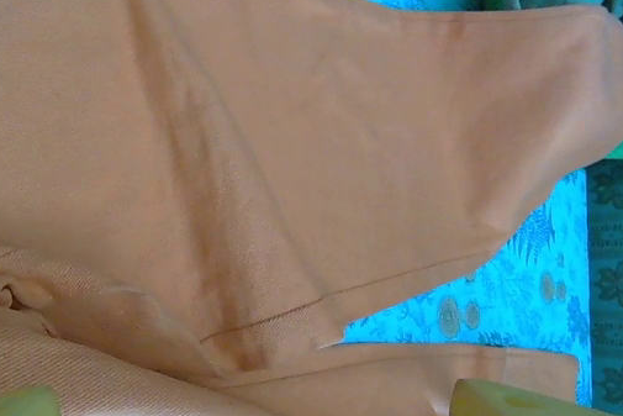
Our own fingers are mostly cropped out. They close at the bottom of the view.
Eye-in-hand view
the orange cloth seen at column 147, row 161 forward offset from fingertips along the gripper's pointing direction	0.180 m
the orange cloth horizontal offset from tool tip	left: 0.054 m
